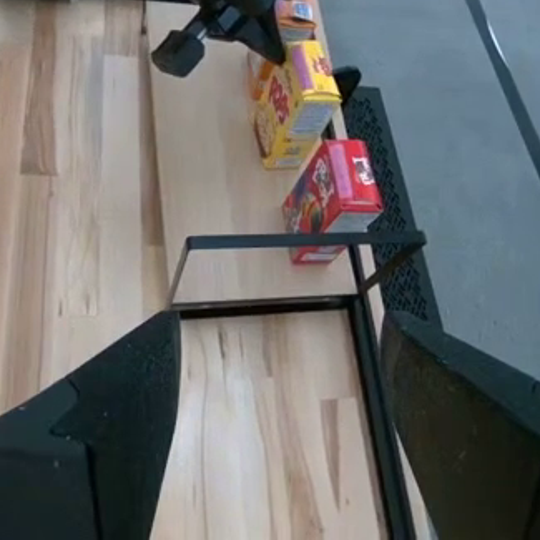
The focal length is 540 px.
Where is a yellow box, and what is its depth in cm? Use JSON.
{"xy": [298, 105], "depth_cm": 51.8}
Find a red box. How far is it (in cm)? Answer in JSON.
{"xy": [331, 205], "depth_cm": 48.1}
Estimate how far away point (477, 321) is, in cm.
162.9
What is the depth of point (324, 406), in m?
0.55
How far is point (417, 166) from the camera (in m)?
1.85
